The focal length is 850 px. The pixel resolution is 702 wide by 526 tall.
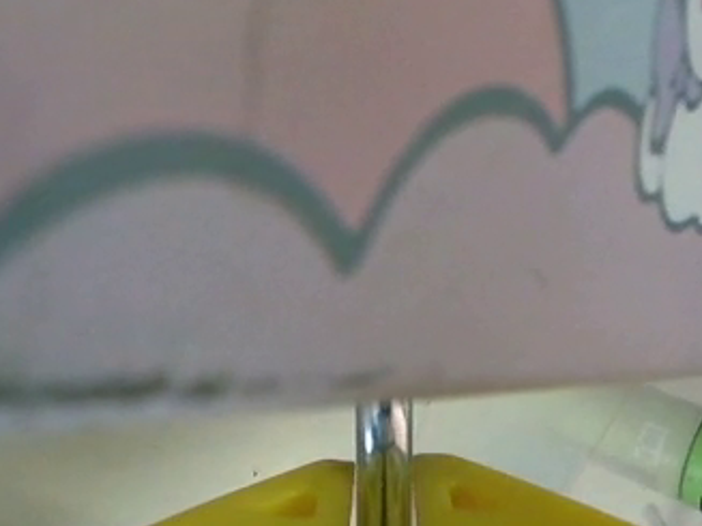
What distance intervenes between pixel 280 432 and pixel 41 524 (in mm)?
46

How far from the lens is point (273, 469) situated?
153 millimetres

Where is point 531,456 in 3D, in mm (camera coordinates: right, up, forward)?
(53, -56, 251)

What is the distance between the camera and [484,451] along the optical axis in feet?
0.733

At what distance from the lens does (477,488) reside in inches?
3.23

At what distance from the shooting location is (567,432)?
27.1 cm

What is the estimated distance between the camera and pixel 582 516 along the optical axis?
0.075m

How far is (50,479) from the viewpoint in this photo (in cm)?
11.4

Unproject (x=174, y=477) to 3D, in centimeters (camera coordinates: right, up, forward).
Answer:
(-2.7, -3.2, 13.3)

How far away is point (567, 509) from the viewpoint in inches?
3.00

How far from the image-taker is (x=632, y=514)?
1.200 feet

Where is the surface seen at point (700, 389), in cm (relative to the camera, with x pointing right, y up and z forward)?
(16.8, -6.0, 40.9)

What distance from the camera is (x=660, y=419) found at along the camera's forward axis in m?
0.358
